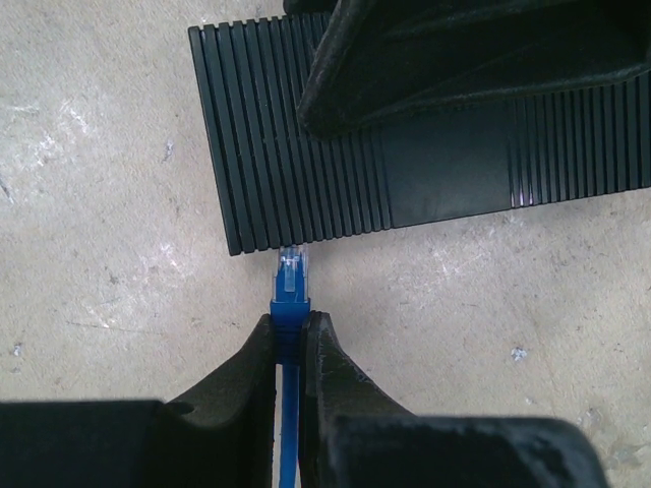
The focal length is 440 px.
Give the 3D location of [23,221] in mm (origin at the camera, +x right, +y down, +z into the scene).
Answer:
(-104, -8, 148)

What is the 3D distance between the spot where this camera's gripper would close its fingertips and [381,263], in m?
0.038

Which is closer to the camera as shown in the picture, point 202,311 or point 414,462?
point 414,462

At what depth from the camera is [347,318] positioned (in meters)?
0.165

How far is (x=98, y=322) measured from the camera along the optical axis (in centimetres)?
15.6

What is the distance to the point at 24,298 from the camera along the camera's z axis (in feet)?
0.499

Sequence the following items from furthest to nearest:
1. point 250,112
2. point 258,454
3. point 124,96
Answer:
point 124,96, point 250,112, point 258,454

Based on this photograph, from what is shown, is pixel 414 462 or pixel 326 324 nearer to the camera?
pixel 414 462

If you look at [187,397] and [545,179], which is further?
[545,179]

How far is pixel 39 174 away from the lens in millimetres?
146

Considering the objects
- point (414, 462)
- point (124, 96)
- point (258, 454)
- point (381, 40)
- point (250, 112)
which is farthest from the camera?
point (124, 96)

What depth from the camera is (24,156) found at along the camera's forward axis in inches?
5.71

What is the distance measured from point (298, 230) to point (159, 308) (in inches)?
2.58

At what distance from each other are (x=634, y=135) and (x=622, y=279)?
65 millimetres

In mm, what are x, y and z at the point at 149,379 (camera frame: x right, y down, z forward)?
(-66, 50, 161)

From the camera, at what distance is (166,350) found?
16.0cm

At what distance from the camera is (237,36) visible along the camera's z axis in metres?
0.120

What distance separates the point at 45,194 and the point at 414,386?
0.499ft

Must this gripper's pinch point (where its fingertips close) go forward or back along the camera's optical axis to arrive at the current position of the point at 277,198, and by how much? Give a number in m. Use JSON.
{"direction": "back", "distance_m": 0.021}

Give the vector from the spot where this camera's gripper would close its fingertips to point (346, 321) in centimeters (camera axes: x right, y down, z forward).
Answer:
(1.7, 0.4, 1.7)

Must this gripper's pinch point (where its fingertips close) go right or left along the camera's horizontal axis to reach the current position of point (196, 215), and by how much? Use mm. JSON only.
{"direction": "left", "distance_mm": 36}

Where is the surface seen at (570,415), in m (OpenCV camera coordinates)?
(0.102, 0.072, 0.181)

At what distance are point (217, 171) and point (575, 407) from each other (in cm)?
17.1

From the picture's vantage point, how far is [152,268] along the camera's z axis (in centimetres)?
15.5

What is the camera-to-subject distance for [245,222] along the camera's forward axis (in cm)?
12.7

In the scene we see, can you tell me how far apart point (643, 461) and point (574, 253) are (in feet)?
0.332

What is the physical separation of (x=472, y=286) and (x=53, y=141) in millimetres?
158
